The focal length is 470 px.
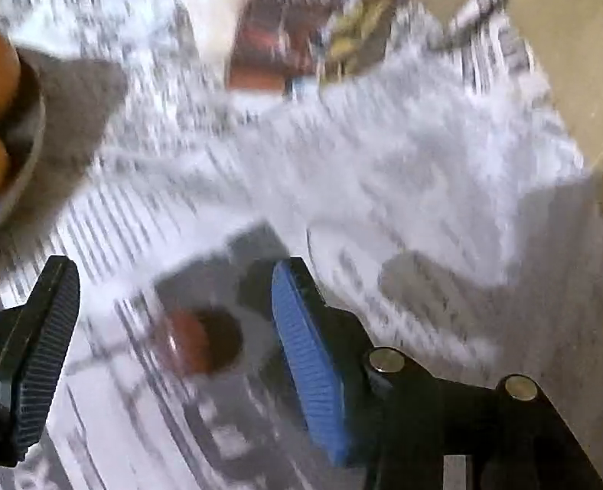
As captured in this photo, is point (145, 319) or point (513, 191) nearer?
point (145, 319)

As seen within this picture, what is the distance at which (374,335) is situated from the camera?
7.20 inches

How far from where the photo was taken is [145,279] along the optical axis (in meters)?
0.175

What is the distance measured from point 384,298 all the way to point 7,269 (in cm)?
15.3

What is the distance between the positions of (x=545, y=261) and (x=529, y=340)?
37 mm

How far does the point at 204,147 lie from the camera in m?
0.219

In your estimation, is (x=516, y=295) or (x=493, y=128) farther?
(x=493, y=128)

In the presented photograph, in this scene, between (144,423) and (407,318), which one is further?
(407,318)

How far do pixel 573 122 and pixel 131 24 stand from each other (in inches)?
10.15

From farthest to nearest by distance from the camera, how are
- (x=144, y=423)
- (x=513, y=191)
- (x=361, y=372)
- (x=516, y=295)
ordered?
(x=513, y=191) → (x=516, y=295) → (x=144, y=423) → (x=361, y=372)

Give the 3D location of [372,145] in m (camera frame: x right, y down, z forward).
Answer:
(0.038, -0.050, 0.242)

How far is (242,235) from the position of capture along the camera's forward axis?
0.631 feet

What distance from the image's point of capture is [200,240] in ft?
0.615

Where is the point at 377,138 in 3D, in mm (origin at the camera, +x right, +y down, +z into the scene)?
(42, -54, 247)

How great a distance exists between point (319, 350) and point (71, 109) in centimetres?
20.0

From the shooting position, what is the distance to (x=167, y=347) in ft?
0.543

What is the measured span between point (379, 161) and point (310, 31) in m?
0.100

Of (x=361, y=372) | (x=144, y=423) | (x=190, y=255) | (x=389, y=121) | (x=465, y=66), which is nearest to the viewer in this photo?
(x=361, y=372)

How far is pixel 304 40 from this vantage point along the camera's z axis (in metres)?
0.271

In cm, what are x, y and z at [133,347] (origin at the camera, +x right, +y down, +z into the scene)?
(-5.9, 3.9, 16.3)

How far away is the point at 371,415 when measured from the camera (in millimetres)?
78

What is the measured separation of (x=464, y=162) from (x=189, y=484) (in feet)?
0.667

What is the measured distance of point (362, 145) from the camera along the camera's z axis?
0.791 feet
